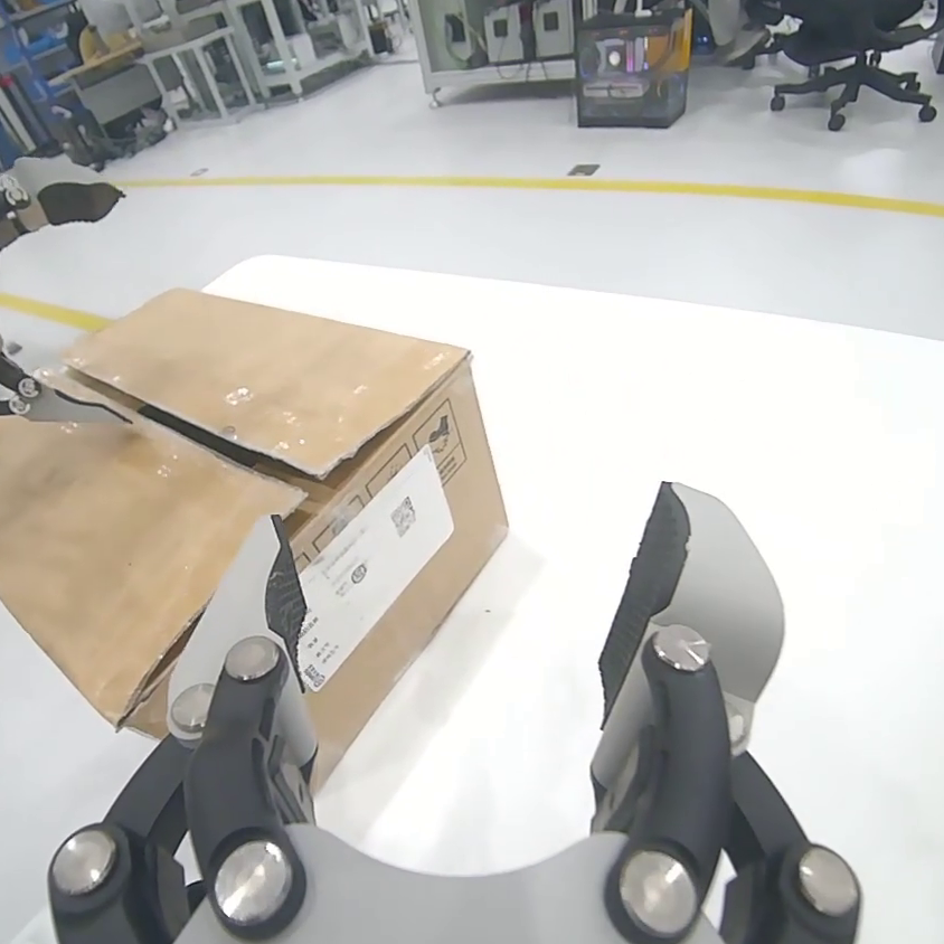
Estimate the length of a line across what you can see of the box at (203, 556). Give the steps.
Physical span ≈ 23.9 cm
Endpoints: (63, 671), (460, 349)
Apparent span = √((460 − 63)² + (671 − 349)²) = 511 px
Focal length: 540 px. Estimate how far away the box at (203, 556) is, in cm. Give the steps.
Distance from the camera = focal length × physical span ÷ apparent span = 540 × 23.9 ÷ 511 = 25.3 cm
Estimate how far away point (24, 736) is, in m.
1.090
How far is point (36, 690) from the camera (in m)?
1.154
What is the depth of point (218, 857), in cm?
6.3
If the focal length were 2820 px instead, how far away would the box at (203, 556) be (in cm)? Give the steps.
Distance from the camera = focal length × physical span ÷ apparent span = 2820 × 23.9 ÷ 511 = 131.9 cm
